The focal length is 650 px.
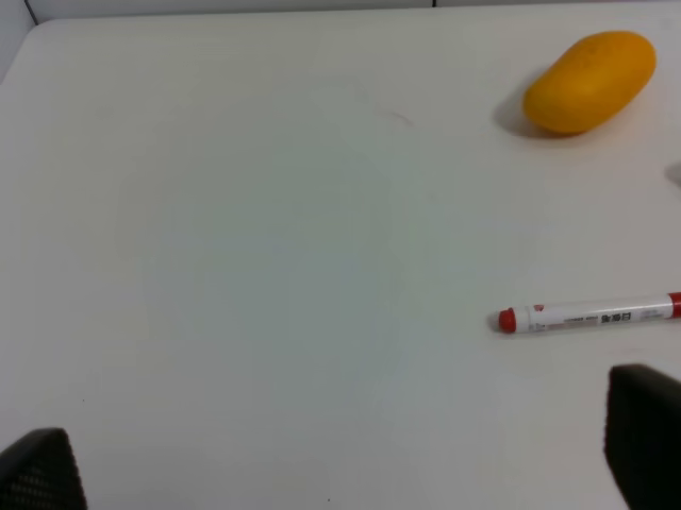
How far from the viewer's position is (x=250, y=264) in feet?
1.458

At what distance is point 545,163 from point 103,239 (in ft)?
1.100

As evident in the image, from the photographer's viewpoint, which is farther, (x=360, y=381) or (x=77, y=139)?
(x=77, y=139)

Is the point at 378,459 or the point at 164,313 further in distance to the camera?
the point at 164,313

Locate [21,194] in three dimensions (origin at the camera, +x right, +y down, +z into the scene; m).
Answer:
(-0.239, -0.043, 0.492)

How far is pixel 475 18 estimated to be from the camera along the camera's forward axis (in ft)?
2.113

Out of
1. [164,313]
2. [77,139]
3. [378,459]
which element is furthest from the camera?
[77,139]

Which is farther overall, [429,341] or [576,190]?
[576,190]

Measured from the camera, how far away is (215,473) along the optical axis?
34.9cm

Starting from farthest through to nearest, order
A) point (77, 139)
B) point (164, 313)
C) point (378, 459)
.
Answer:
point (77, 139), point (164, 313), point (378, 459)

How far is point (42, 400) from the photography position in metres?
0.379

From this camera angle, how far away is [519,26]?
633 millimetres

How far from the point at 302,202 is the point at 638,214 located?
24.3 centimetres

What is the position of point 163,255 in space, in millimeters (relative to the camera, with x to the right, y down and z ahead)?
(-122, 3, 451)

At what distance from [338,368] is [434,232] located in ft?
0.426

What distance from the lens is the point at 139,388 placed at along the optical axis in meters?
0.384

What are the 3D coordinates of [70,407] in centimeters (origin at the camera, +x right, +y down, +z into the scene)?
(-15.4, 9.0, 37.6)

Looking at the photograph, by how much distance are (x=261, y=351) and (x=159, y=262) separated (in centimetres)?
10.4

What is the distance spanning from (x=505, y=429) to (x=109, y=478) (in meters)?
0.217

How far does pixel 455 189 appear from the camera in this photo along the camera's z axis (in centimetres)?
48.9

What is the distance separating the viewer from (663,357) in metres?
0.392

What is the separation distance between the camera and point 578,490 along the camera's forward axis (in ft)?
1.117

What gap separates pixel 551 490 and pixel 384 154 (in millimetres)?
278
